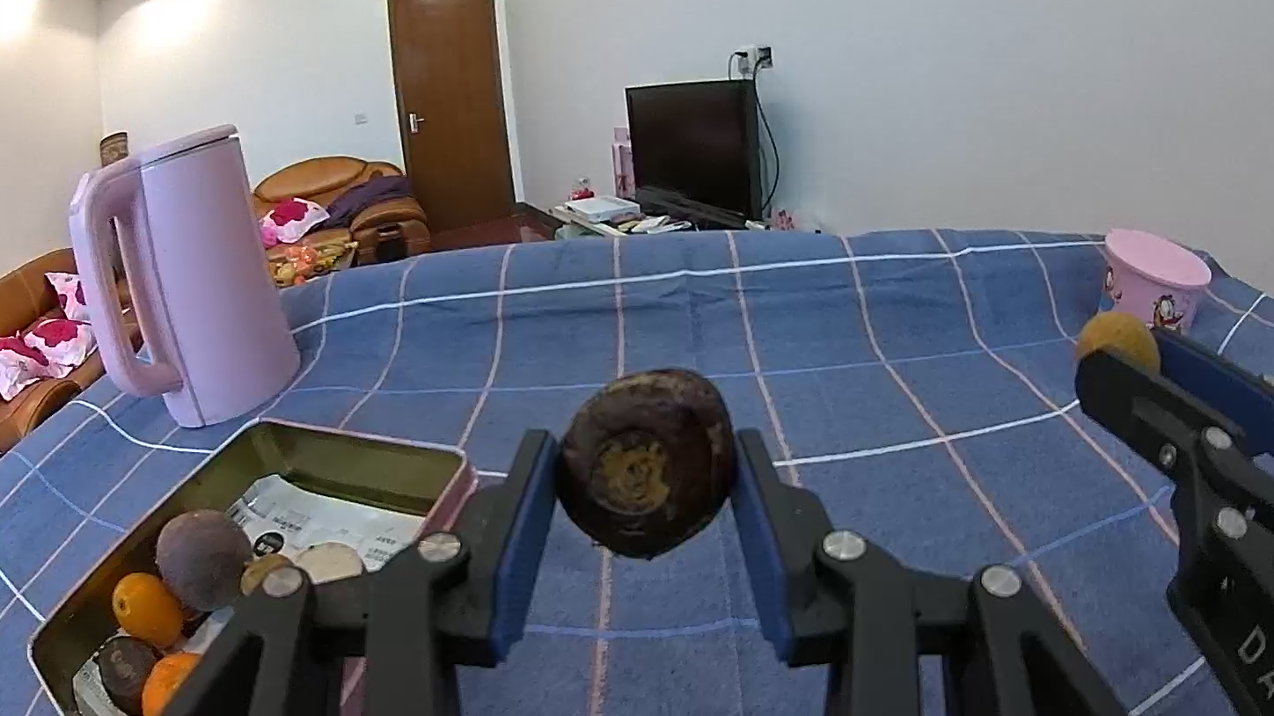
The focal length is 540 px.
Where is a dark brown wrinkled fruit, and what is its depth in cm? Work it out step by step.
Position in the image: (648, 447)
Opposite edges: (596, 395), (704, 526)
Apparent size = sqrt((704 - 596)**2 + (526 - 395)**2) = 170 px
Real size ~ 3.5 cm
Depth = focal length * real size / apparent size = 540 * 3.5 / 170 = 11.1 cm
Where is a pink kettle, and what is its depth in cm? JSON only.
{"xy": [223, 320], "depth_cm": 31.2}
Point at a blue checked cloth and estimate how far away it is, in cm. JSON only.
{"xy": [903, 368], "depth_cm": 32.6}
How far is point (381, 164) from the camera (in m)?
3.516
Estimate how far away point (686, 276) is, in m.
0.390
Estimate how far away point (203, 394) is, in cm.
30.4
